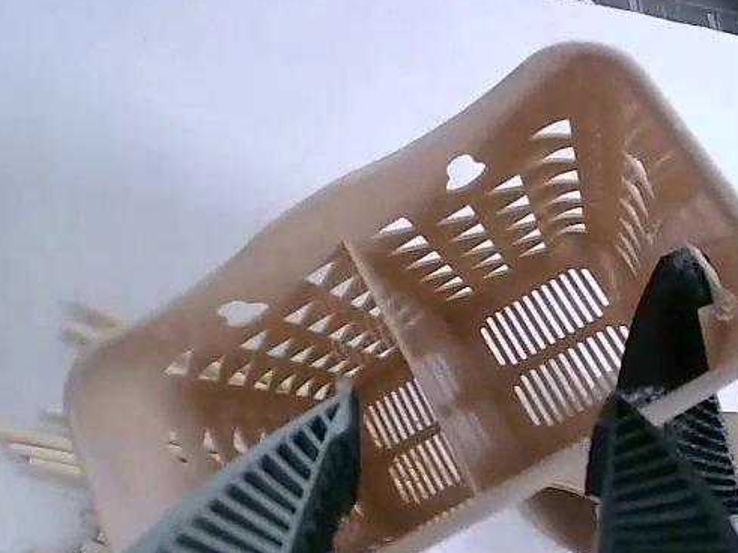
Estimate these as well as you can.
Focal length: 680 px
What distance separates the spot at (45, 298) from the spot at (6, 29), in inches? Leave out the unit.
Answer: 6.1
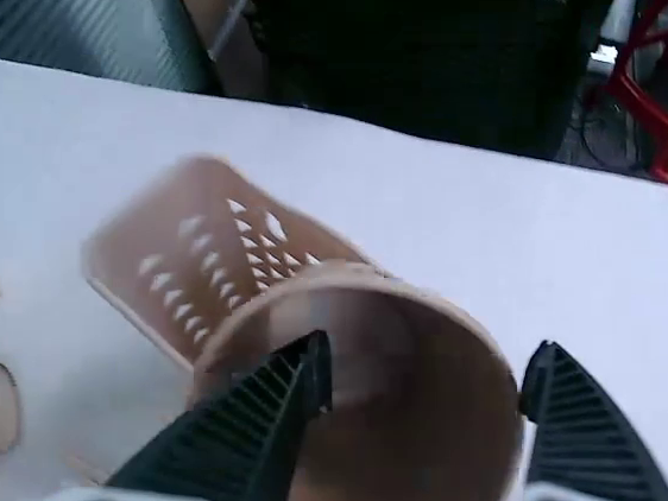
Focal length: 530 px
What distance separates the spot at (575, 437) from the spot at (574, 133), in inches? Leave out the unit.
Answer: 55.1
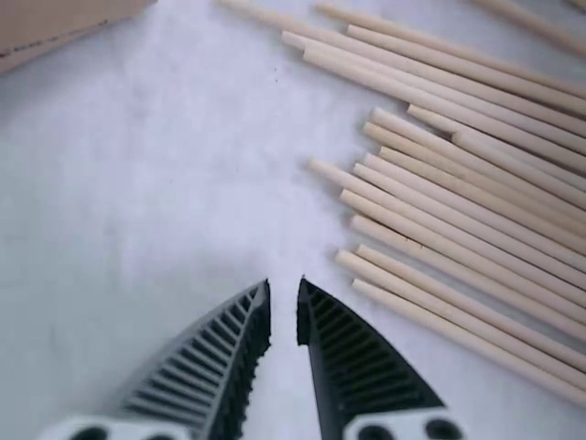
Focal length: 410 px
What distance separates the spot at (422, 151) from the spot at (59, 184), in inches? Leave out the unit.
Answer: 5.9
